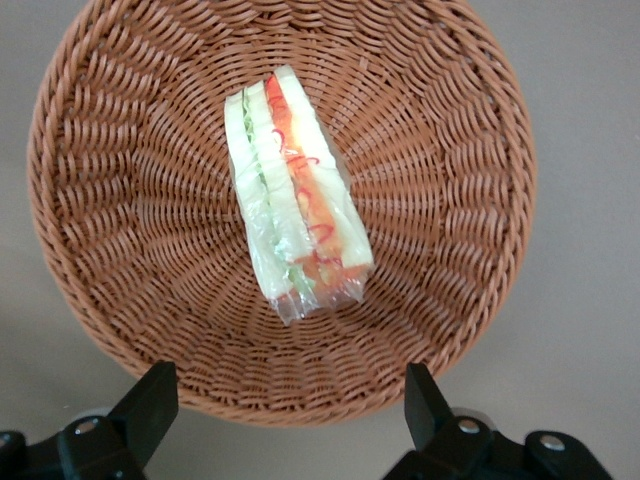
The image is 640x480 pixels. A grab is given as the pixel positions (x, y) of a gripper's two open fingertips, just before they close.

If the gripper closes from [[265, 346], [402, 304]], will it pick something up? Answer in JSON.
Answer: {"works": false, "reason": "misses"}

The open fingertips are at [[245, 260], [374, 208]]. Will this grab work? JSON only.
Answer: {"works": true}

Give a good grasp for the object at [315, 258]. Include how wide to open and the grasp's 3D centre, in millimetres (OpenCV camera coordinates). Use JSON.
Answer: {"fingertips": [[226, 273], [392, 182]], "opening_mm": 88, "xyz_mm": [-7, -7, 179]}

